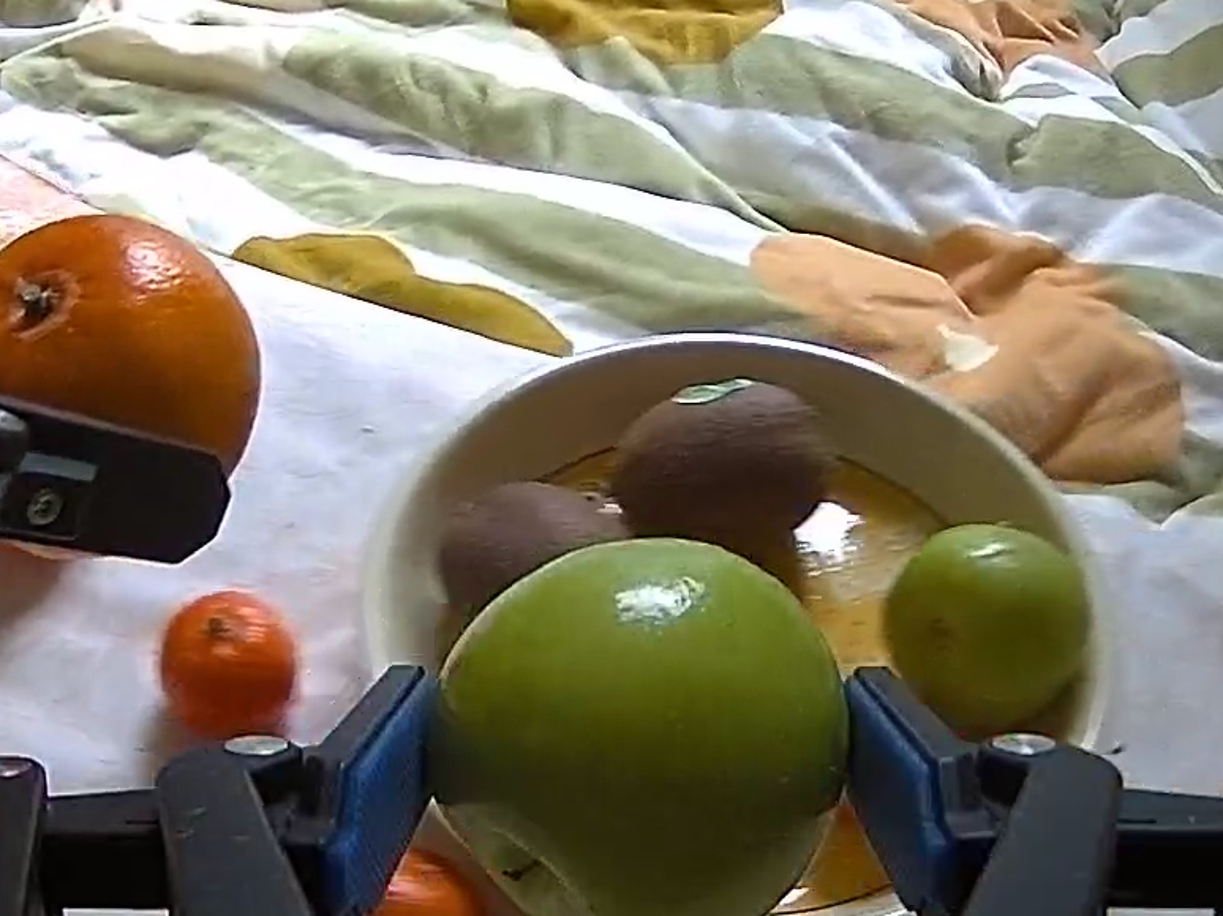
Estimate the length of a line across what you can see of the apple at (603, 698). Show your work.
Physical size ~ 4.7 cm
Endpoints: (499, 594), (791, 887)
Size in pixels = sqrt((791 - 499)**2 + (887 - 594)**2) = 414 px
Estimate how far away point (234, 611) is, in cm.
29.2
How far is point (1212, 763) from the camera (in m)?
0.303
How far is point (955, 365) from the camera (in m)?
0.689
